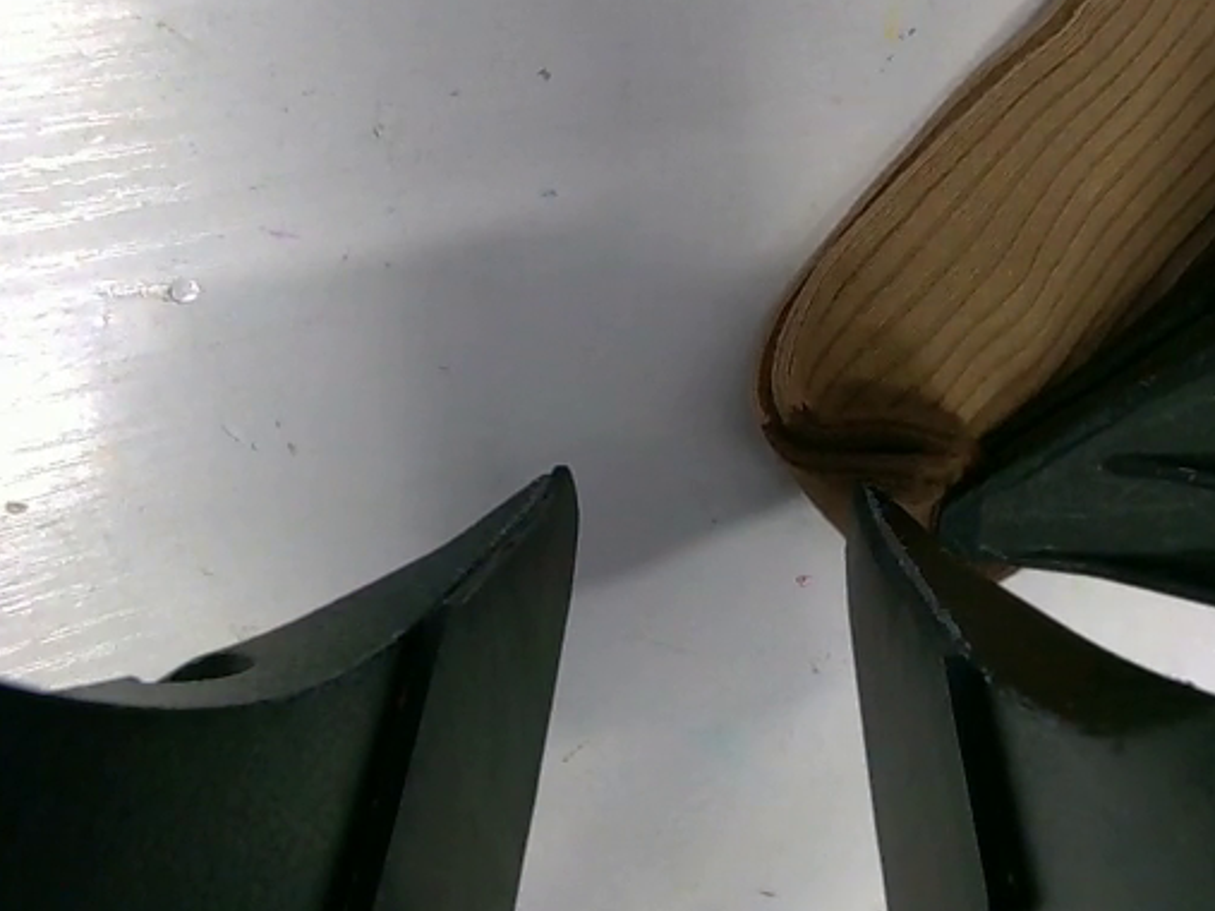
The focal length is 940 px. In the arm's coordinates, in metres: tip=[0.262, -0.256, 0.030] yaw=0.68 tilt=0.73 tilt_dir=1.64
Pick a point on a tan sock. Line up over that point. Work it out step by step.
Tan sock: pixel (1072, 178)
Spot straight below the gripper: (663, 460)
Offset right in the picture ≈ 0.082 m
Offset up in the picture ≈ 0.048 m
Picture right, in the arm's axes = (cos(yaw), sin(yaw)) = (cos(0.68), sin(0.68)) = (0.778, 0.629)
Picture up, in the arm's axes = (-sin(yaw), cos(yaw)) = (-0.629, 0.778)
Move = offset right × picture right + offset up × picture up = 0.082 × (0.778, 0.629) + 0.048 × (-0.629, 0.778) = (0.034, 0.089) m
Goal = tip + move = (0.262, -0.256) + (0.034, 0.089) = (0.296, -0.167) m
Distance to move = √(0.034² + 0.089²) = 0.095 m
Lined up to begin with (within 0.02 m)? 0.095 ≥ 0.02, so no
